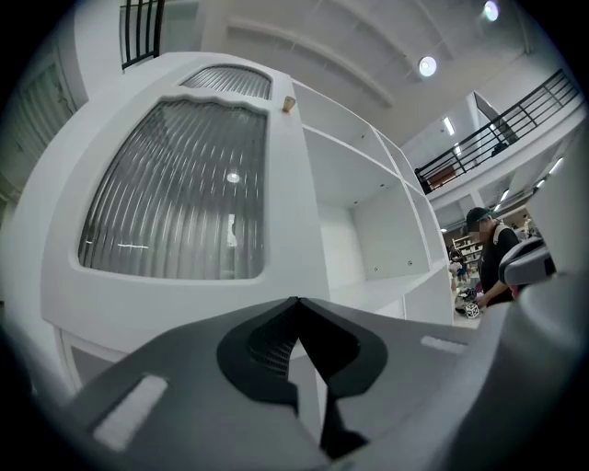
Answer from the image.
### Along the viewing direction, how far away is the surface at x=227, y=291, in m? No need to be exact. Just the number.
0.11

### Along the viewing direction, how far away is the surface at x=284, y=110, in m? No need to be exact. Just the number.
0.19

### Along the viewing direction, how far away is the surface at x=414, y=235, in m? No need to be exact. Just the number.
0.34

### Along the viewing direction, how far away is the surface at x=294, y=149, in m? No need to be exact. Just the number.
0.16

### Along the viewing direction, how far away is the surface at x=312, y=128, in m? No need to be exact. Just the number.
0.23

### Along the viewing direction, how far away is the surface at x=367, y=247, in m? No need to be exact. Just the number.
0.50

